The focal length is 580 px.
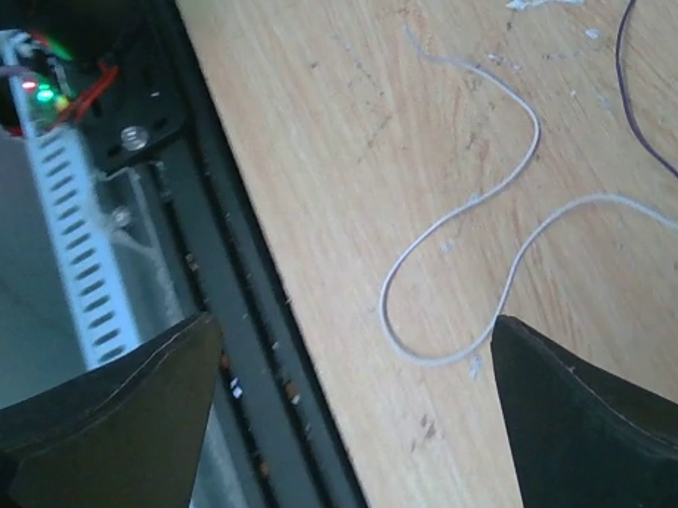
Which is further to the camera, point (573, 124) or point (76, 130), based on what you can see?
point (76, 130)

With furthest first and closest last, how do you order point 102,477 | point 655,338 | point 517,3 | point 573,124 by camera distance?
point 517,3, point 573,124, point 655,338, point 102,477

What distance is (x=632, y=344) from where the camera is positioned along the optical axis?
0.265 metres

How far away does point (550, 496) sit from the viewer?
0.342 feet

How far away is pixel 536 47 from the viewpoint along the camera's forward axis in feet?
1.003

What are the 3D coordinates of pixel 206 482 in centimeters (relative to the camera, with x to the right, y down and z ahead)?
(-7.2, 12.5, 32.0)

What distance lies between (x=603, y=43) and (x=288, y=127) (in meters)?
0.179

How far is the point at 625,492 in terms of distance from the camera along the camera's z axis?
74mm

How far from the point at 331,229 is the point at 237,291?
65 millimetres

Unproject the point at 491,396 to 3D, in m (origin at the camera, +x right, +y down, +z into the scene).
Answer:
(0.076, 0.071, 0.283)

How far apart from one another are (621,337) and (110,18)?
1.131 ft

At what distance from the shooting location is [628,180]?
0.279 meters

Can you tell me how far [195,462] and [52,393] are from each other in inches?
1.84

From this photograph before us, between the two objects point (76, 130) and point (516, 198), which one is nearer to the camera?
point (516, 198)

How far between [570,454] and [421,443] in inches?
8.10

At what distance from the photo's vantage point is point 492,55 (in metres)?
0.313

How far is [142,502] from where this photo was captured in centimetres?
10.0

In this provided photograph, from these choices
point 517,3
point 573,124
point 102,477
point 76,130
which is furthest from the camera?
point 76,130

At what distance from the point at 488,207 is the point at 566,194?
4.0 centimetres

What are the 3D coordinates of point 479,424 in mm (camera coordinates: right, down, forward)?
(69, 84, 282)

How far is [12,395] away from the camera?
0.380 metres

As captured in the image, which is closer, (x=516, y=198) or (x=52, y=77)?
(x=516, y=198)

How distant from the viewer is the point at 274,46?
1.185 feet
